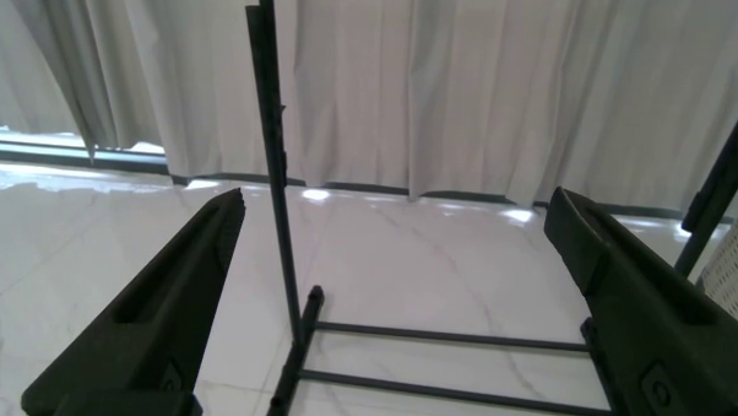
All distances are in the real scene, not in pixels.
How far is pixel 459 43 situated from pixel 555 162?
539 millimetres

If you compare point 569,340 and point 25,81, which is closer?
point 569,340

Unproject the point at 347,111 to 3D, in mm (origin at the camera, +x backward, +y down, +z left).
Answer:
(-1472, -358, 77)

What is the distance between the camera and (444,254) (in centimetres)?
127.6

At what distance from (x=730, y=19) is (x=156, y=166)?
204.7cm

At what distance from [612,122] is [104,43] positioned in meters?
1.78

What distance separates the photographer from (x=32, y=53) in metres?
1.47

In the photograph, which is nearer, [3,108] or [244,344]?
[244,344]

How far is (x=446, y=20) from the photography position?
129.3 centimetres

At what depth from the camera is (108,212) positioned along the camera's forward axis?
1395 mm

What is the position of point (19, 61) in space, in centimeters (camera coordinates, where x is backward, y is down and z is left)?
(-150.5, -56.4, 134.9)

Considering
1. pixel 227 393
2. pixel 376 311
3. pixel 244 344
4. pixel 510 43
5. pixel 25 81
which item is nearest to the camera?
pixel 227 393

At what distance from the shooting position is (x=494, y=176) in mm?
1522

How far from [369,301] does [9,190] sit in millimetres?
1464

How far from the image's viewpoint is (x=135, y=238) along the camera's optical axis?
4.209ft

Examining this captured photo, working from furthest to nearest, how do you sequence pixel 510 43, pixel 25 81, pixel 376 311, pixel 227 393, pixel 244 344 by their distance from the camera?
1. pixel 25 81
2. pixel 510 43
3. pixel 376 311
4. pixel 244 344
5. pixel 227 393

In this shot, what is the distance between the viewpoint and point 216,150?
1.59m

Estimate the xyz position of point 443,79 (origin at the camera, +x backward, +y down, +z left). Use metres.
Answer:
(-1.378, -0.445, -0.258)

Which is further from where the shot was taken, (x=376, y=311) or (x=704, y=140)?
(x=704, y=140)

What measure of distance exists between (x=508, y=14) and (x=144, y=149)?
148.1 centimetres

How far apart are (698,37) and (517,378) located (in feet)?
3.88

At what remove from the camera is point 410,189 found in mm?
1513

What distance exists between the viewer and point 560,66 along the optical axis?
1.27 meters
